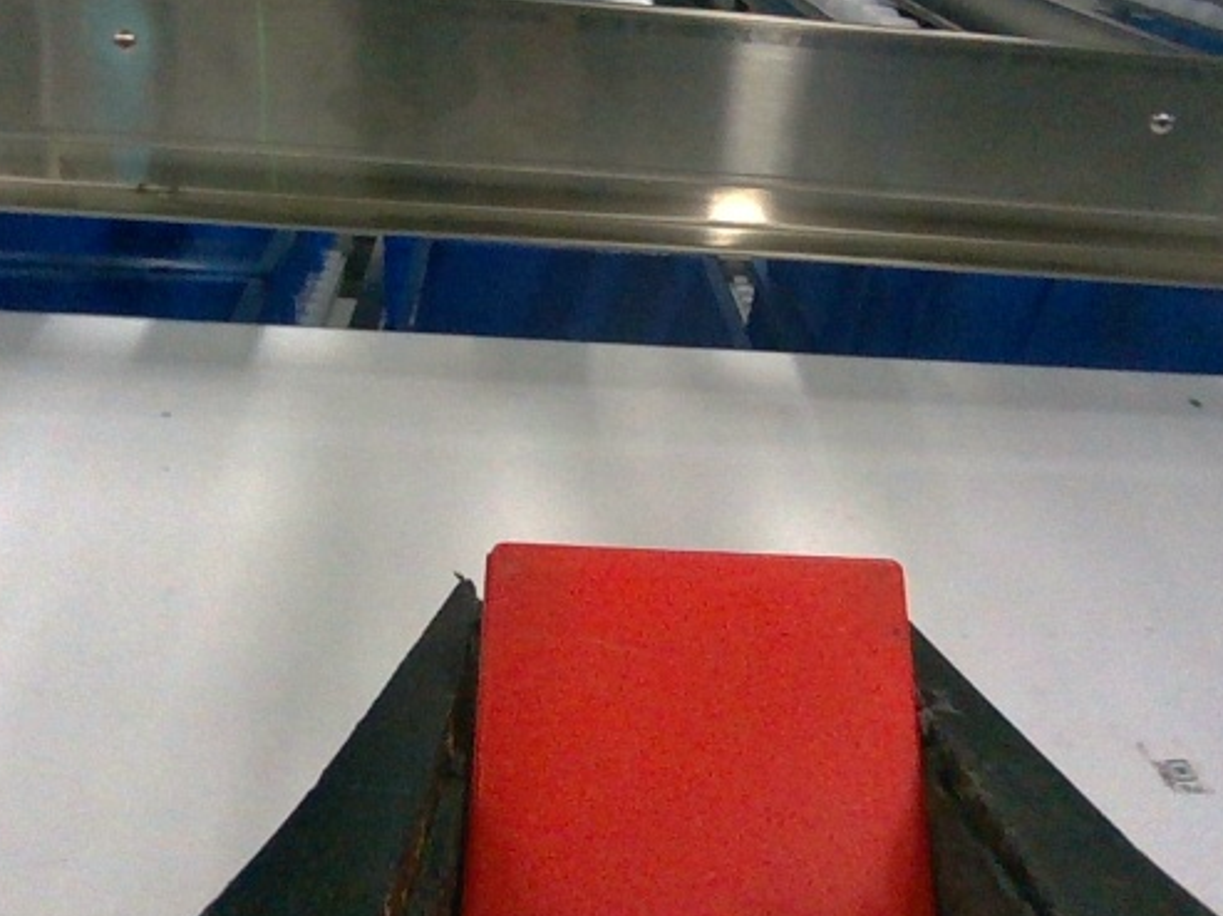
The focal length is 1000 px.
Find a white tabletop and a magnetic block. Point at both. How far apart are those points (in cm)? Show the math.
White tabletop: pixel (88, 599), depth ~ 36.3 cm
Magnetic block: pixel (693, 758), depth ~ 7.7 cm
Difference across the image ~ 19.3 cm
Depth difference = 36.3 - 7.7 = 28.6 cm
Distance = sqrt(difference across the image**2 + depth difference**2) = sqrt(19.3**2 + 28.6**2) = 34.5 cm
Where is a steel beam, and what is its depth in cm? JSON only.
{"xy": [556, 112], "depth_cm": 39.7}
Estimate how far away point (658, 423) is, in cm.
47.1
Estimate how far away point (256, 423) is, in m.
0.443
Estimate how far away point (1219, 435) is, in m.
0.508
